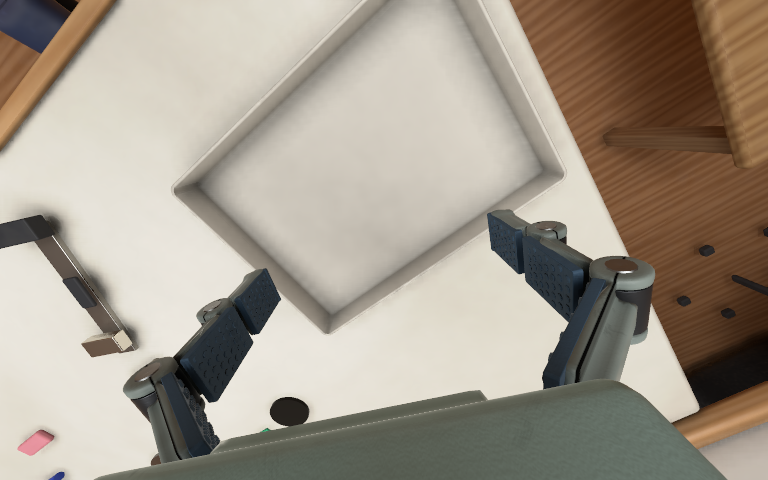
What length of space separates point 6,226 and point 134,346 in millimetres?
219

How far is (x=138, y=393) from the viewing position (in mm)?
93

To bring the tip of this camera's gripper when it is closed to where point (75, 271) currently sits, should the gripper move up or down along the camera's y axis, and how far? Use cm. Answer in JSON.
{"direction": "down", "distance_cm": 3.2}

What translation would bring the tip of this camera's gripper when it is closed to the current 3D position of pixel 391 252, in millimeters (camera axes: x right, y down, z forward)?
(14, 6, 211)

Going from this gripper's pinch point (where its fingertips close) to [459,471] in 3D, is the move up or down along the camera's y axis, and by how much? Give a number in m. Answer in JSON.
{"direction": "down", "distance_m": 0.018}

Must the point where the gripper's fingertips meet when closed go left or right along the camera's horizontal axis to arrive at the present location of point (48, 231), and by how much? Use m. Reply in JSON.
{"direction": "left", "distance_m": 0.419}

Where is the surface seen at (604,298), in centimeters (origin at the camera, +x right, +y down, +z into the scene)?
(6.3, 1.7, 7.8)

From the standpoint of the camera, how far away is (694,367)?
1498 millimetres

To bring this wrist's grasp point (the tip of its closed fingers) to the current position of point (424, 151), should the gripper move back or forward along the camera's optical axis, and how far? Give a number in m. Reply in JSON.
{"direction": "forward", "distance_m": 0.161}

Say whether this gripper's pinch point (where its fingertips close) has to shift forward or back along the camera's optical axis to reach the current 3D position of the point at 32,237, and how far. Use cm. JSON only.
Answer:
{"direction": "forward", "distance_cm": 16.1}

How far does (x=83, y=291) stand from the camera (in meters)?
0.368

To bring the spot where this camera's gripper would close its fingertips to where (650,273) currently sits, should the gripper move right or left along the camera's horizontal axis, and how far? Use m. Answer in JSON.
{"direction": "right", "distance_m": 0.083}

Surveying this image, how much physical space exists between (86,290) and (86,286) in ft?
0.076

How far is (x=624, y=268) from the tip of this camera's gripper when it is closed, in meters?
0.116

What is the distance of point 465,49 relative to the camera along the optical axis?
293 millimetres

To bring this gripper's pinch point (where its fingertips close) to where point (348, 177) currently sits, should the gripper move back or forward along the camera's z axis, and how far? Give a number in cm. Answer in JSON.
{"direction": "forward", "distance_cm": 17.1}

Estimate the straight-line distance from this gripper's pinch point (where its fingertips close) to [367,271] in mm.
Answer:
224

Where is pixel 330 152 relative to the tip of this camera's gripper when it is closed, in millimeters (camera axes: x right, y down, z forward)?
(-61, -117, 159)

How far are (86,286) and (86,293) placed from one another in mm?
24

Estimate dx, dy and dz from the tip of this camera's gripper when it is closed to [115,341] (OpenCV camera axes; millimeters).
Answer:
(-386, 136, 226)
